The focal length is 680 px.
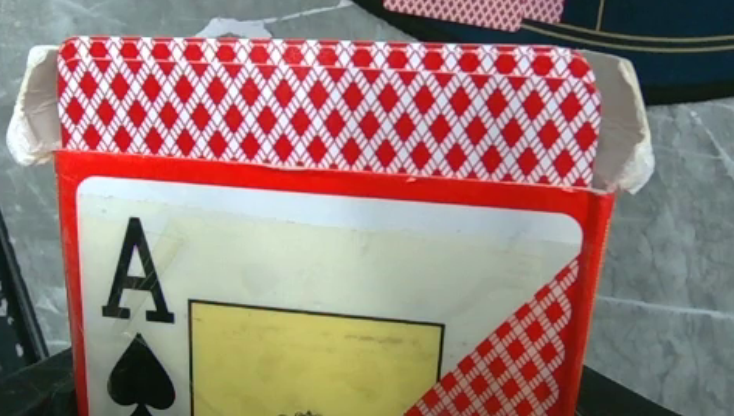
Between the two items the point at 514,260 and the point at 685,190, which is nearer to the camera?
the point at 514,260

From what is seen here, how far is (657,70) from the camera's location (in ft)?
1.057

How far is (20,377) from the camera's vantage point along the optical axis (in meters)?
0.093

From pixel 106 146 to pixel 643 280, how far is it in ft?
1.054

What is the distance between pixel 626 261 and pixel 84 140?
31.3cm

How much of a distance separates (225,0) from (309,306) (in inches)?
9.56

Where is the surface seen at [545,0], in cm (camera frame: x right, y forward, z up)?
(8.0, 30.7, 9.3)

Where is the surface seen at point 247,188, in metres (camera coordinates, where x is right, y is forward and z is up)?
(-0.014, 0.078, 0.002)

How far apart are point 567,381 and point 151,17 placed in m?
0.263

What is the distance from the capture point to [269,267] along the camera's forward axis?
0.079 metres

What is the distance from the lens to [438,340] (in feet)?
0.260

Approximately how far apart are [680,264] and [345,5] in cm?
21.3

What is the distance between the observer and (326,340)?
8.1 cm

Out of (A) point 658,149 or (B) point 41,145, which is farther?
(A) point 658,149

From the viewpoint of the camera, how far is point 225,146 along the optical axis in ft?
0.254

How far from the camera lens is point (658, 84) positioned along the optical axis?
0.324 meters

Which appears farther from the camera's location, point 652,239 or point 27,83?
point 652,239

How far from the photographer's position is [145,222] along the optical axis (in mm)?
80

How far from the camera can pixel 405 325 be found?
0.079 m

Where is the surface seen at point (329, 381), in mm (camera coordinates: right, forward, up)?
(-5, 82, -21)
